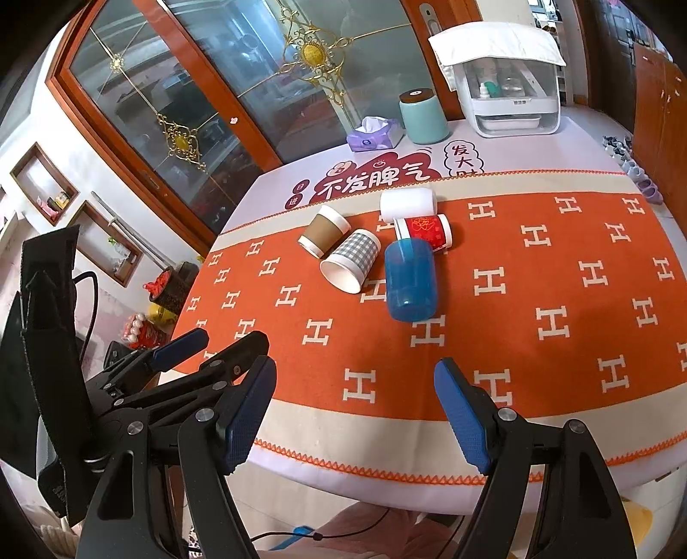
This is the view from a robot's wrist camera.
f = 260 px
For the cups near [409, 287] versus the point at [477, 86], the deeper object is the point at [477, 86].
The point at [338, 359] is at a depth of 38 centimetres.
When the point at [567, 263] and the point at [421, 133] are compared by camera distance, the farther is the point at [421, 133].
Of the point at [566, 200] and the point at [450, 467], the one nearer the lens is the point at [450, 467].
